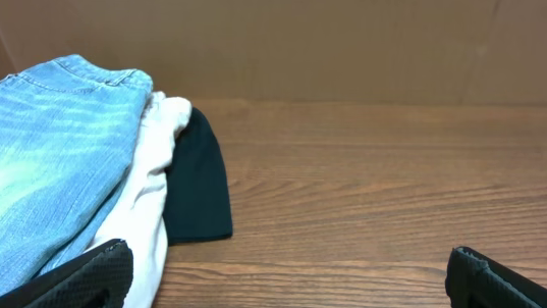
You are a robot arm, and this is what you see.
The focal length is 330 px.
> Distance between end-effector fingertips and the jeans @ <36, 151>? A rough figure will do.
Around 35 centimetres, I'd say.
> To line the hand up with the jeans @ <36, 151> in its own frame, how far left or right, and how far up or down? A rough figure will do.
Move the gripper 26 centimetres left and 8 centimetres down.
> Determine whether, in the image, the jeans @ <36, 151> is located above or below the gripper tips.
The jeans @ <36, 151> appears above the gripper tips in the image.
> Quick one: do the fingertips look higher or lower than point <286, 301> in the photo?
In the photo, the fingertips appear higher than point <286, 301>.
